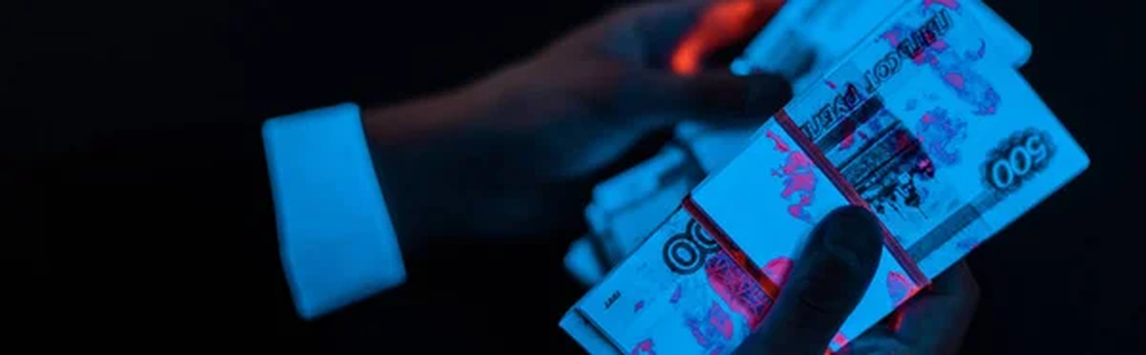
**Question:** What's the as-the-crow-flies distance from pixel (x=115, y=83) to the white shirt cuff near (x=329, y=210) in centimeters? Roughly is fine.
**Answer:** 14

**Question:** Straight-line distance, pixel (x=654, y=304) to pixel (x=631, y=77) in centimeters? Roughly is fine.
**Answer:** 10

**Question:** How far does the camera sit from the white shirt cuff near (x=329, y=210) in centimeters? Roughly is fine.
**Answer:** 37

**Question:** depth of pixel (x=631, y=77)
Answer in centimeters. Roughly is fine.
**Answer:** 39

**Question:** Tell me how far into the scene pixel (x=654, y=304) sits, measured from the camera. Answer in centimeters. Roughly is fine.
**Answer:** 34

**Question:** How far off is pixel (x=877, y=147) from whoever took this picture in centimeters? Roughly is fine.
**Answer:** 33

